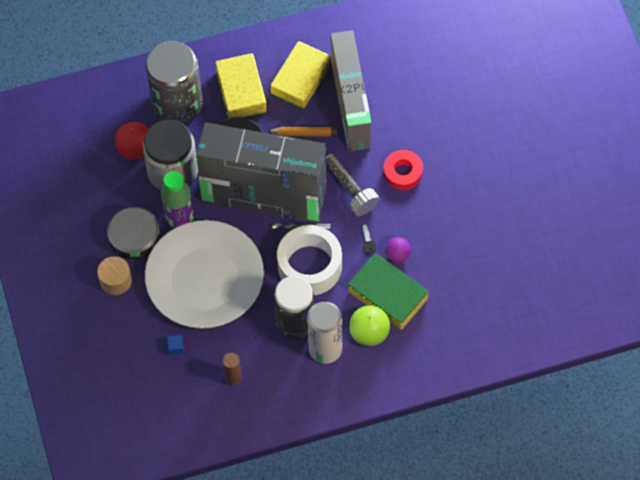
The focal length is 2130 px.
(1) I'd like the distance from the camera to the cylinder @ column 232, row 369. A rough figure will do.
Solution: It's about 3.4 m away.
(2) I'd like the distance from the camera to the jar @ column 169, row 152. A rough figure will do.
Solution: It's about 3.5 m away.
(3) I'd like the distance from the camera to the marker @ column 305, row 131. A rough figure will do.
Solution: It's about 3.6 m away.
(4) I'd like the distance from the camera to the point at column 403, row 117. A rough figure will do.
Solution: It's about 3.6 m away.
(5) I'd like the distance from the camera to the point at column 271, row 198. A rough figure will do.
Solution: It's about 3.5 m away.
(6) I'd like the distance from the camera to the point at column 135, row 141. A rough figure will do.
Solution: It's about 3.6 m away.
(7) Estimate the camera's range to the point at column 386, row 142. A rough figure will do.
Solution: It's about 3.6 m away.
